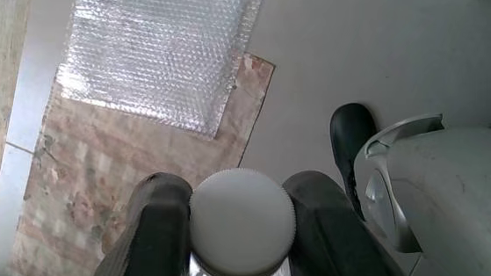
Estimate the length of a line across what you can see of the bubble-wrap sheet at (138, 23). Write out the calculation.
Actual size: about 31.3 cm
Edges: (73, 6), (242, 52)
Apparent size = sqrt((242 - 73)^2 + (52 - 6)^2) = 175 px
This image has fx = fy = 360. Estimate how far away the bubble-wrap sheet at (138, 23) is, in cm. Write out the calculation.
Depth = focal length * actual size / apparent size = 360 * 31.3 / 175 = 64.4 cm
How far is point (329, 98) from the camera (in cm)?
59.3
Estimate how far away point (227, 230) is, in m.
0.082
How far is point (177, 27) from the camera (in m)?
0.599
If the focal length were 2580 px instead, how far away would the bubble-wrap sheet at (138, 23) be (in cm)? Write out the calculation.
Depth = focal length * actual size / apparent size = 2580 * 31.3 / 175 = 461.5 cm
